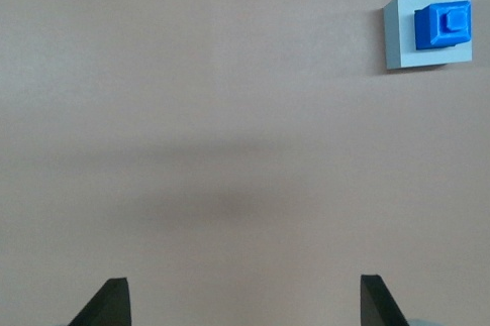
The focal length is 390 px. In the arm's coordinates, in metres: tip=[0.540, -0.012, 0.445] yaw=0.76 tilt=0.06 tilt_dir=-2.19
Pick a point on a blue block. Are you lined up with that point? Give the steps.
Blue block: pixel (443, 25)
Where the gripper would land: (285, 133)
Error right in the picture ≈ 0.191 m
Error up in the picture ≈ 0.140 m
Picture right, in the arm's axes = (cos(yaw), sin(yaw)) = (cos(0.76), sin(0.76)) = (0.725, 0.689)
Picture up, in the arm's axes = (-sin(yaw), cos(yaw)) = (-0.689, 0.725)
Move = error right × picture right + error up × picture up = 0.191 × (0.725, 0.689) + 0.140 × (-0.689, 0.725) = (0.042, 0.233) m
New position = tip + move = (0.540, -0.012) + (0.042, 0.233) = (0.582, 0.221) m
Distance to move = √(0.042² + 0.233²) = 0.237 m
Lined up (within 0.02 m)? 0.237 ≥ 0.02, so no
